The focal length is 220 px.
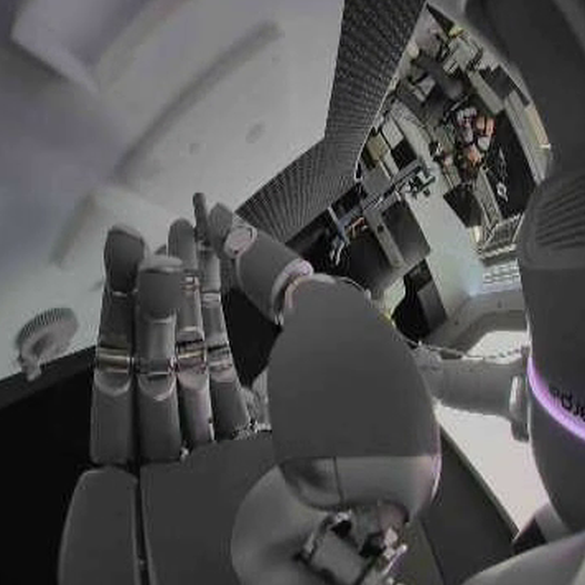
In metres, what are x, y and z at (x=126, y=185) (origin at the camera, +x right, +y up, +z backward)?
(-0.099, 0.055, -0.103)

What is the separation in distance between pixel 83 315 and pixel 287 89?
258 millimetres

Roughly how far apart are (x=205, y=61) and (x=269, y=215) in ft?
0.956

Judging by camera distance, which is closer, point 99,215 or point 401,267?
point 99,215

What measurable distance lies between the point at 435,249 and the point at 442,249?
0.386 feet

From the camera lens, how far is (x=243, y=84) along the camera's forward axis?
10.8 centimetres

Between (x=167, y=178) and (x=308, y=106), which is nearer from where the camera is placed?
(x=167, y=178)

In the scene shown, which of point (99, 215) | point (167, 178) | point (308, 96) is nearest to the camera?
point (99, 215)

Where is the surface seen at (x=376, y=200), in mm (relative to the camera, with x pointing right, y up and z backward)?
(497, 426, -1217)

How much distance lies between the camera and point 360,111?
25.7cm

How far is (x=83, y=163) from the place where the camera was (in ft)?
0.229

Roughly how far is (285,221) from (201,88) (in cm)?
39.8

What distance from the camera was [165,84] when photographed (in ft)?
0.249

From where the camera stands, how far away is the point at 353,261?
4.336 ft

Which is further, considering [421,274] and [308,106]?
[421,274]

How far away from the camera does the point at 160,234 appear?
173 mm

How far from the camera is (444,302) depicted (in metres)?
3.512

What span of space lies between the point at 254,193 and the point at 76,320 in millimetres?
230

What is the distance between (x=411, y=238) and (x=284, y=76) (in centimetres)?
137.3

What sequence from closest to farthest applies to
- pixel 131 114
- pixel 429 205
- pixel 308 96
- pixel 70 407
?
pixel 131 114 → pixel 308 96 → pixel 70 407 → pixel 429 205

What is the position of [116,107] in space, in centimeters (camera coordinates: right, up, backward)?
(-7.6, 7.0, -6.5)

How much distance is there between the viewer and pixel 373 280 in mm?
1292

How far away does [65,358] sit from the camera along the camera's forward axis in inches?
7.38
